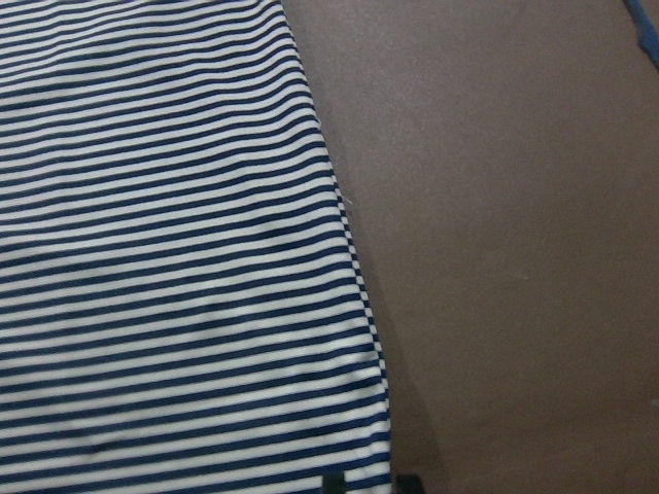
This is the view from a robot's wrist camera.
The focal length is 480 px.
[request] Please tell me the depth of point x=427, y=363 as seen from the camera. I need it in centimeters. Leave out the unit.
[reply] 17
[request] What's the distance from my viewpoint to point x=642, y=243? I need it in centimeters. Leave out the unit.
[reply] 18
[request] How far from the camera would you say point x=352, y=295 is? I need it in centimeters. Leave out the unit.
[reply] 17
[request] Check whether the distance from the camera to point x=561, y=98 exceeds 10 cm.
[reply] yes
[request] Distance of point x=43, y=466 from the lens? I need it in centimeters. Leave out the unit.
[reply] 17
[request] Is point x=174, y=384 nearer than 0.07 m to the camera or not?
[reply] no
